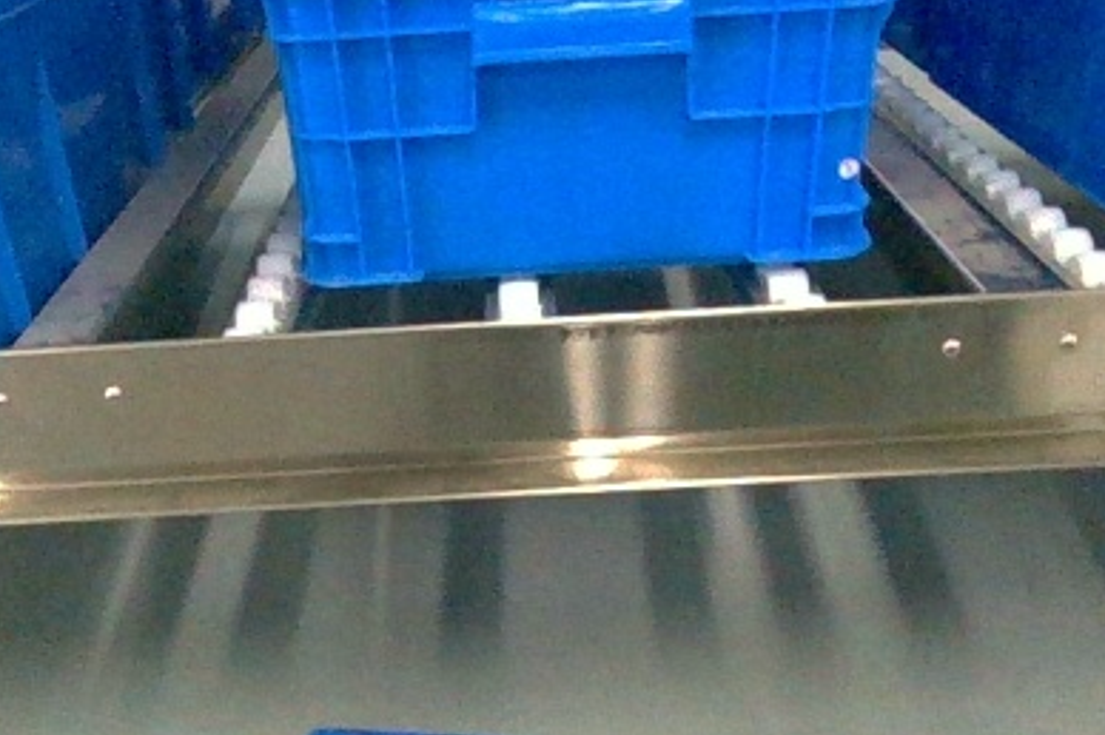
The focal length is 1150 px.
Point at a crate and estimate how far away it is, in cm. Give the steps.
Pixel: (568, 66)
Endpoints: (283, 74), (875, 39)
Span in the image = √((875 − 283)² + (74 − 39)²) = 593 px
Actual span ≈ 29.7 cm
Distance = focal length × actual span ÷ span in the image = 1150 × 29.7 ÷ 593 = 57.6 cm
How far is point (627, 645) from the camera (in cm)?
90.3
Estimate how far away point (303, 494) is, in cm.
61.6
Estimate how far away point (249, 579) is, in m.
0.98
